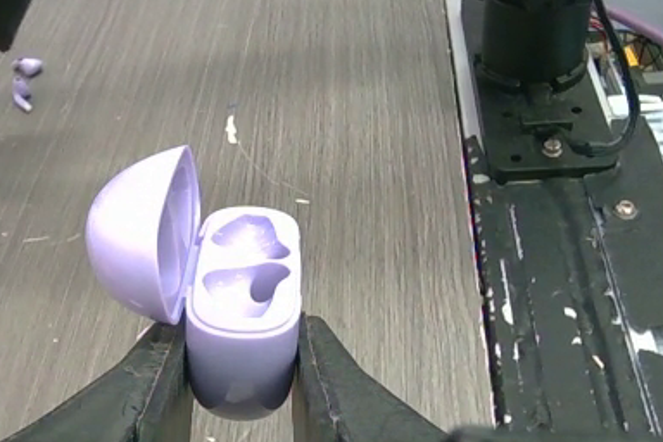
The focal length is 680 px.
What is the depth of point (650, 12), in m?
0.468
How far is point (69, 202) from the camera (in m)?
0.447
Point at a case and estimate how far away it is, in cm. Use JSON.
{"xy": [225, 271], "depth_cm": 12.7}
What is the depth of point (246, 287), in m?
0.127
